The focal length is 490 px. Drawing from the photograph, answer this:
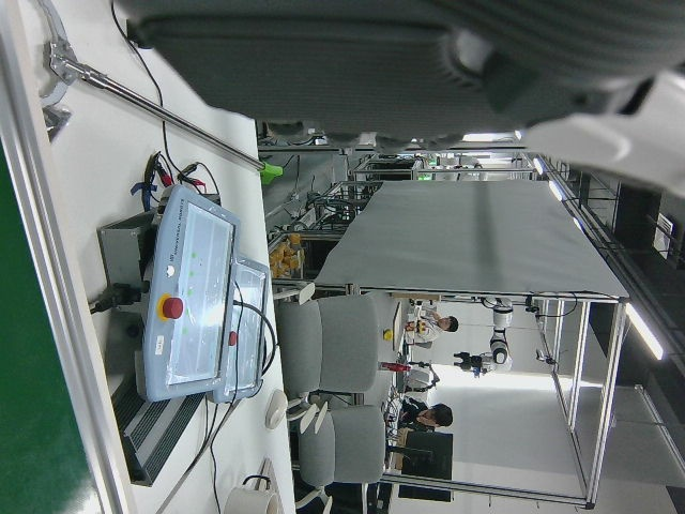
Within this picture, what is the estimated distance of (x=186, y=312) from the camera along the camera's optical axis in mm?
709

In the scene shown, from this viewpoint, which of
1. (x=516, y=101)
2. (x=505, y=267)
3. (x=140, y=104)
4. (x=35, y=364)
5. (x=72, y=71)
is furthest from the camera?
(x=505, y=267)

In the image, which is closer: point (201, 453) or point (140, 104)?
point (140, 104)

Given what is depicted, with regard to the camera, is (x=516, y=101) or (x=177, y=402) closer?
(x=516, y=101)

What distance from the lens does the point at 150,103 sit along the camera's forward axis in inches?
30.36

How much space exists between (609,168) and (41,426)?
27.3 cm

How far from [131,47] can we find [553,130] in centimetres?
78.6

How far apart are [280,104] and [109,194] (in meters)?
0.688

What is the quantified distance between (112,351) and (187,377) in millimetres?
109

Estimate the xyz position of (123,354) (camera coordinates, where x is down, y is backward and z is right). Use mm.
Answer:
(143, -707, -315)

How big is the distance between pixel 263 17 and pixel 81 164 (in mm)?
670

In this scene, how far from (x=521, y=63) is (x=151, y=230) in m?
0.669

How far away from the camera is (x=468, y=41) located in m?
0.076

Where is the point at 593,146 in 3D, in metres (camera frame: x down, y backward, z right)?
(-0.021, -0.094, 0.048)

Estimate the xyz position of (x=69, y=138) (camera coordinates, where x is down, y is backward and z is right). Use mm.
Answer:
(-149, -631, -352)

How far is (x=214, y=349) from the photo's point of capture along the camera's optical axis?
0.796m

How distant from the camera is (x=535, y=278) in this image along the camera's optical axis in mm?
2020

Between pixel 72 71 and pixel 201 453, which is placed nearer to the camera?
pixel 72 71

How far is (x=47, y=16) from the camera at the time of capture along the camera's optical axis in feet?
1.942

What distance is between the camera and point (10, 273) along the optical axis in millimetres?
238

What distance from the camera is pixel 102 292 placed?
2.191ft

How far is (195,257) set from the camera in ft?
2.367

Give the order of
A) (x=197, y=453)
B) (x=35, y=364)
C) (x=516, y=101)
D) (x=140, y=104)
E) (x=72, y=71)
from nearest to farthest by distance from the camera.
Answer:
(x=516, y=101) < (x=35, y=364) < (x=72, y=71) < (x=140, y=104) < (x=197, y=453)
